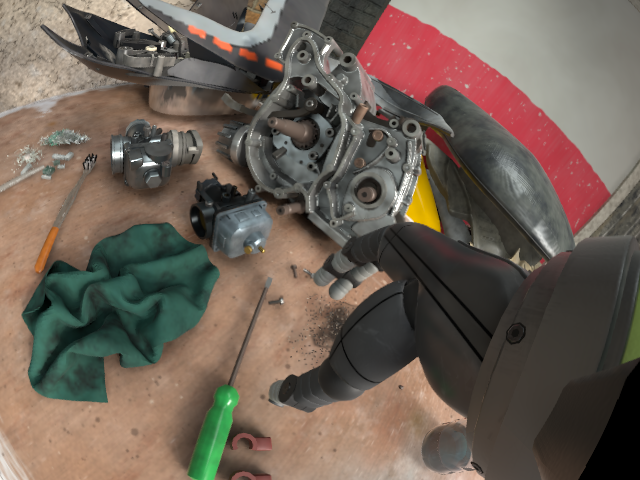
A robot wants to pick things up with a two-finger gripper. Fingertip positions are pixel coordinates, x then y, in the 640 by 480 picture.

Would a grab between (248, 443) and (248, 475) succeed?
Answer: No

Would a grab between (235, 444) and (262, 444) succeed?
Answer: No

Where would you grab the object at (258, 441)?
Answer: [[220, 441], [276, 441]]

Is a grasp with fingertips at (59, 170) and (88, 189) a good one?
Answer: No

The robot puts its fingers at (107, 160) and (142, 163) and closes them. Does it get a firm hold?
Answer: No

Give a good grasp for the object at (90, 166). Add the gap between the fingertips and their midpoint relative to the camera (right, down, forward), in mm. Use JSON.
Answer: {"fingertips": [[79, 164], [101, 167]], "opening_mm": 35, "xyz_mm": [-290, -94, 245]}

